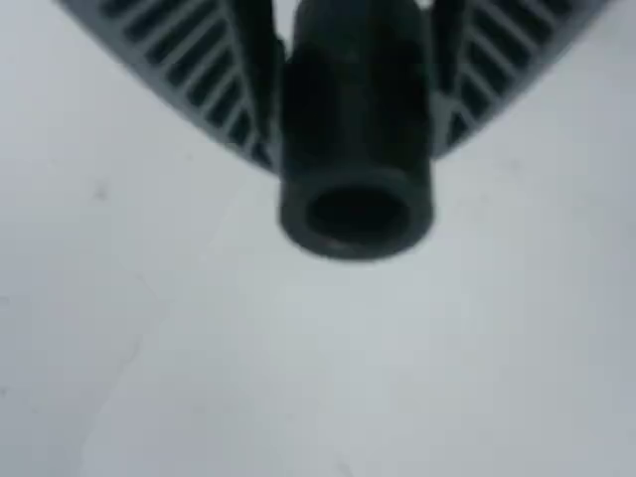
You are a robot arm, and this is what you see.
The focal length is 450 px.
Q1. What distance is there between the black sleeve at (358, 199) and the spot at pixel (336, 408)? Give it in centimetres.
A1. 18.8 cm

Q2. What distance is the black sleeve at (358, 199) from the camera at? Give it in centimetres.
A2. 8.4 cm

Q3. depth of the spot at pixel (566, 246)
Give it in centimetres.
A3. 23.7 cm

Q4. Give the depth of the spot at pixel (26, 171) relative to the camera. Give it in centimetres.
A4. 21.0 cm

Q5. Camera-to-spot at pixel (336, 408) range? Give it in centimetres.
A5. 24.3 cm

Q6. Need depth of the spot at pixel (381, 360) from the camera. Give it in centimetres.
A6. 24.0 cm

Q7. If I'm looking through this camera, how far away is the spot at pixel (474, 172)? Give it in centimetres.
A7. 22.7 cm

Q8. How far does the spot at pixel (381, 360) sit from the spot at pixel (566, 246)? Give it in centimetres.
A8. 11.4 cm

